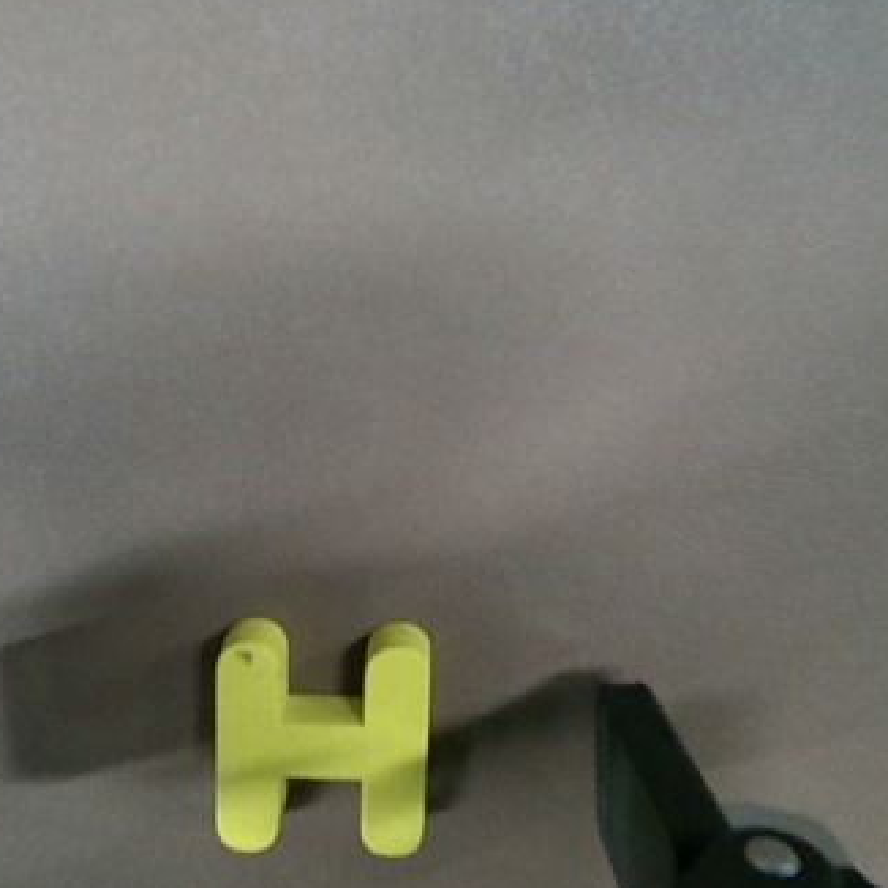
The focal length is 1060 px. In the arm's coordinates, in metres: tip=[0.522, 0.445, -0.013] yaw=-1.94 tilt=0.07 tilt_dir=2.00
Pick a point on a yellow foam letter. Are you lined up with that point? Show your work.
Yellow foam letter: at (281, 736)
Spot straight below the gripper: (287, 701)
Error right in the picture ≈ 0.002 m
Error up in the picture ≈ 0.006 m (as if seen from straight overhead; perspective puts the point's pixel below the landing spot)
Picture right, in the arm's axes = (cos(yaw), sin(yaw)) = (cos(-1.94), sin(-1.94)) = (-0.361, -0.933)
Picture up, in the arm's axes = (-sin(yaw), cos(yaw)) = (0.933, -0.361)
Move = error right × picture right + error up × picture up = 0.002 × (-0.361, -0.933) + 0.006 × (0.933, -0.361) = (0.005, -0.004) m
Target = tip + move = (0.522, 0.445) + (0.005, -0.004) = (0.527, 0.441) m
Length of the move = √(0.005² + (-0.004)²) = 0.006 m
Lined up (within 0.02 m)? 0.006 < 0.02, so yes
